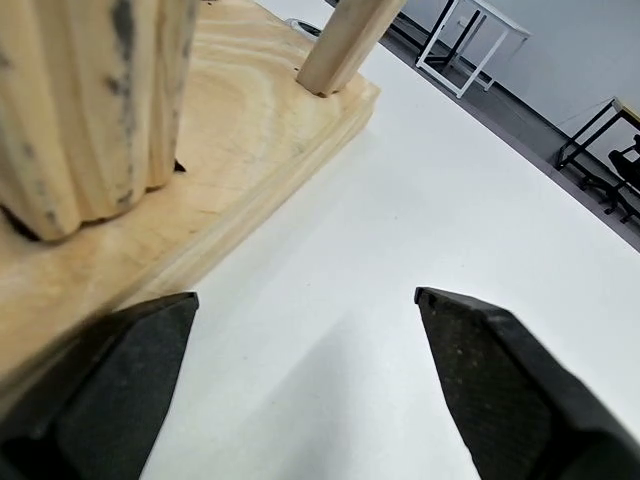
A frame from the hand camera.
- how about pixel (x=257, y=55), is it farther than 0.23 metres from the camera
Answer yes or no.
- No.
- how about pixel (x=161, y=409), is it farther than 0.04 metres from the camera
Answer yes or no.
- Yes.
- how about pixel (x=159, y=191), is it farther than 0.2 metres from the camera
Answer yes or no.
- No.
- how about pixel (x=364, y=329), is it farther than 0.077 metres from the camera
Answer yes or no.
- Yes.
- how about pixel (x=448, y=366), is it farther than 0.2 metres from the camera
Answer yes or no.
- No.
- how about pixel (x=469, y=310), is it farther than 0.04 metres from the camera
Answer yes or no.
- Yes.
